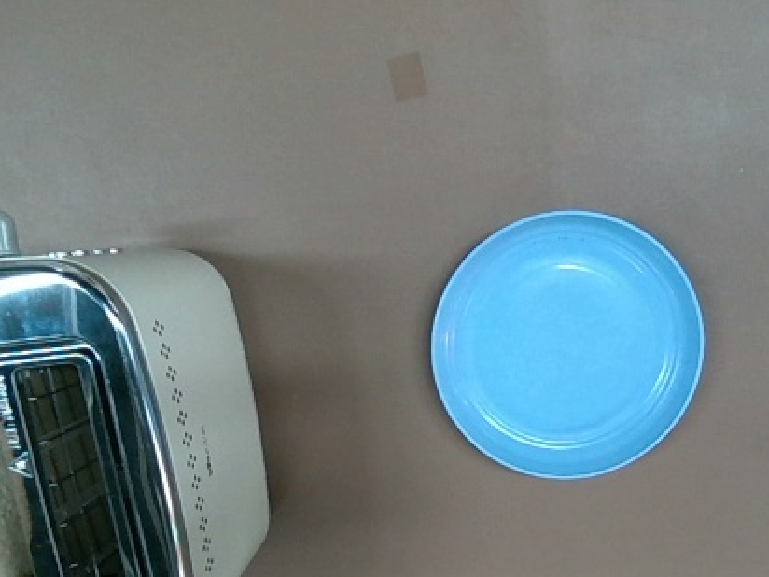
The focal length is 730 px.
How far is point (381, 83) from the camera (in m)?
0.514
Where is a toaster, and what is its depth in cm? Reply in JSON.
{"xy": [103, 357], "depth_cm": 37.4}
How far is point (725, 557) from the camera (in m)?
0.584
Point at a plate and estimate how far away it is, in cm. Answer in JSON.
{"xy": [568, 322], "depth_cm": 54.0}
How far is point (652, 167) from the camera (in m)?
0.522
